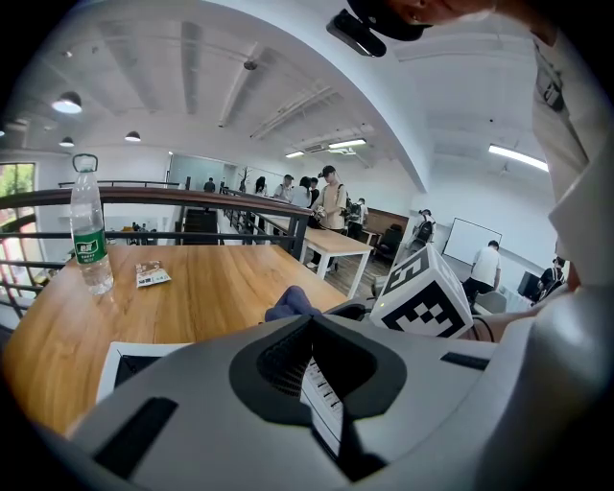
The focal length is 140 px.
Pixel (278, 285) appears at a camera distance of 47.5 cm.
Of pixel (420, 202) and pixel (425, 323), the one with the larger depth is pixel (420, 202).
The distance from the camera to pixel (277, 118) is 319.7 cm.
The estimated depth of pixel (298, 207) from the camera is 100.1 cm.
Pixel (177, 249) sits 48.2 cm from the camera.
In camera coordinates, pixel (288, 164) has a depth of 532.8 cm.
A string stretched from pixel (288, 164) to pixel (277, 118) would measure 214.7 cm.
